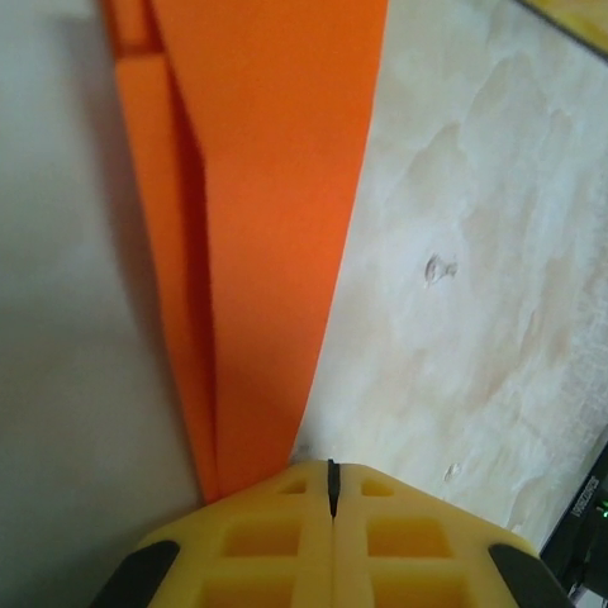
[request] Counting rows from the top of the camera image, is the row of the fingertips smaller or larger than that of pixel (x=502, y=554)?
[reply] smaller
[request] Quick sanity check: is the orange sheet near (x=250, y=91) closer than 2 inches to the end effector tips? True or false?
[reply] false
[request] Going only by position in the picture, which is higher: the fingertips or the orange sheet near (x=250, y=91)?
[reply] the orange sheet near (x=250, y=91)
